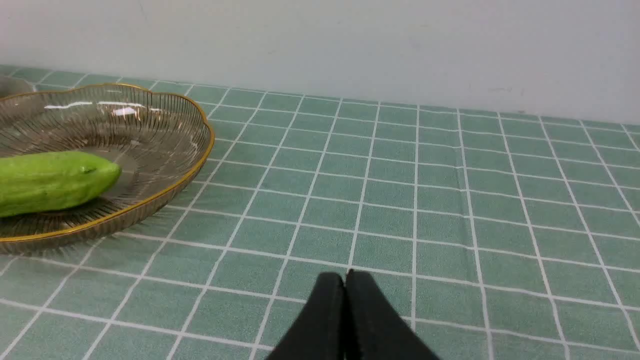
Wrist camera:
Input: Find the distance between the spot at pixel x=434, y=331 and the spot at pixel x=43, y=154. Answer in cm. Number only.
Output: 33.0
Input: Tell me if the spot at pixel x=325, y=78 is nearer to the camera than 130 centimeters. Reply YES or NO.
Output: YES.
Input: how far away is the spot at pixel x=568, y=155 from the camera in this shot
Answer in cm. Number only.
Output: 49.5
Input: How far is the spot at pixel x=59, y=75 from where the picture was taken, in cm? Number only.
Output: 60.0
Input: How far away does the spot at pixel x=554, y=177 sit from the point where this was shot, in cm? Number only.
Output: 46.1
Input: depth from camera for the spot at pixel x=137, y=262
Answer in cm. Number only.
Output: 35.0
